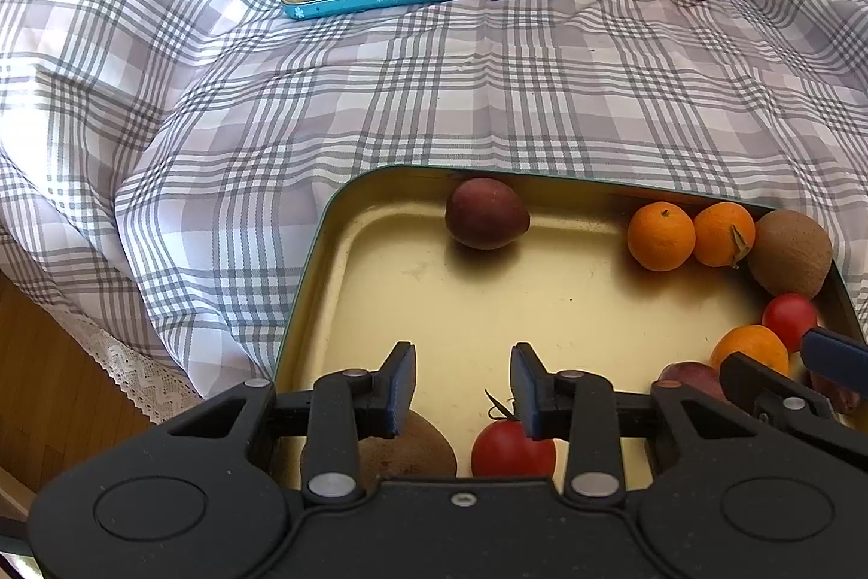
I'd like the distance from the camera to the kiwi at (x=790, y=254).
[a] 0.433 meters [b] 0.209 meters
[b] 0.209 meters
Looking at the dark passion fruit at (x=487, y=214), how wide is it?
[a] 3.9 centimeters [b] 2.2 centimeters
[a] 3.9 centimeters
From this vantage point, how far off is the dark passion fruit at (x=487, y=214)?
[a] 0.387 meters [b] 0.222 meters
[b] 0.222 meters
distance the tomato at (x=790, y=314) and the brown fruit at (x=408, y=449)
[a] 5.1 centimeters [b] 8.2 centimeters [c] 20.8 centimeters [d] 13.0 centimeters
[c] 20.8 centimeters
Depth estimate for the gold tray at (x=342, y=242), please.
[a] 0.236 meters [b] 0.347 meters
[a] 0.236 meters
